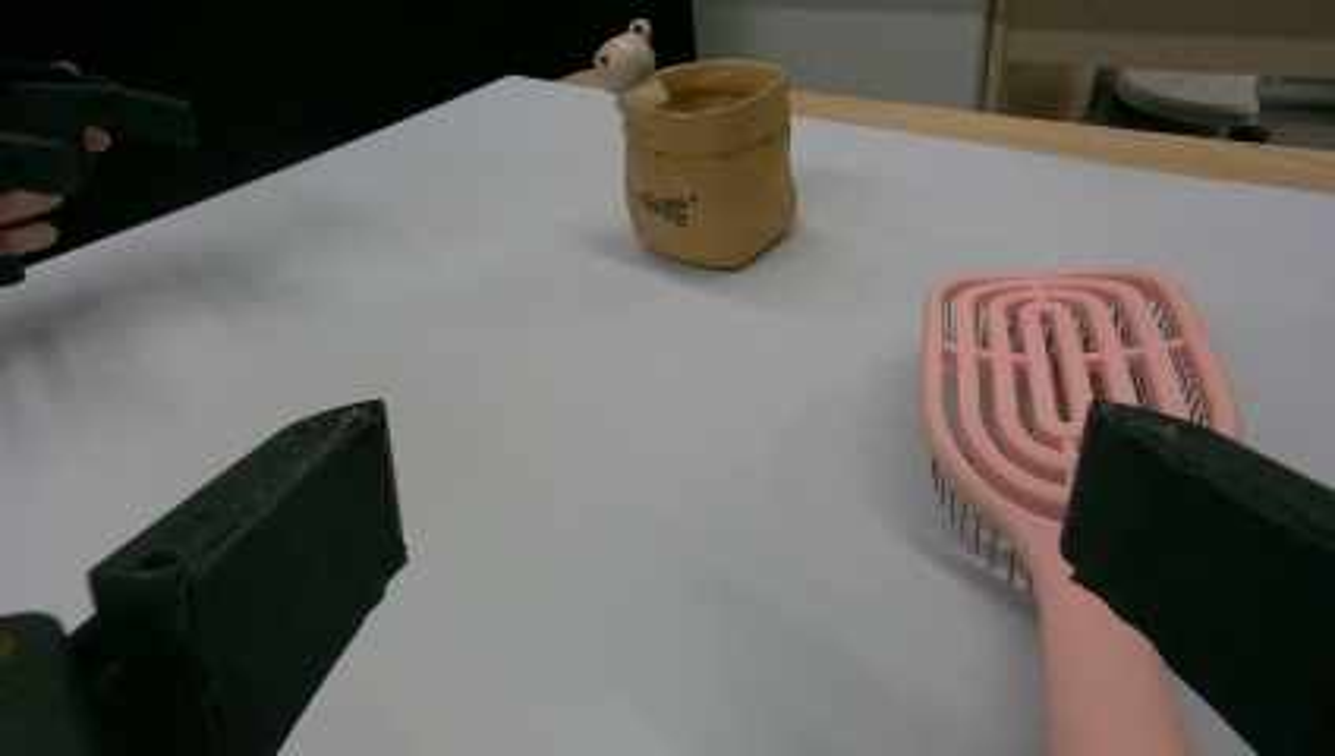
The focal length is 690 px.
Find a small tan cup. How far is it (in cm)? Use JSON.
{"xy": [710, 193], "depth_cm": 30.2}
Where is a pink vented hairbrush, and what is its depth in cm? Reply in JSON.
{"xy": [1062, 338], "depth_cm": 19.8}
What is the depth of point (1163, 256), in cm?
27.7
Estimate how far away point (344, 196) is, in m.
0.502
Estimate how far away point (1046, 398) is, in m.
0.184
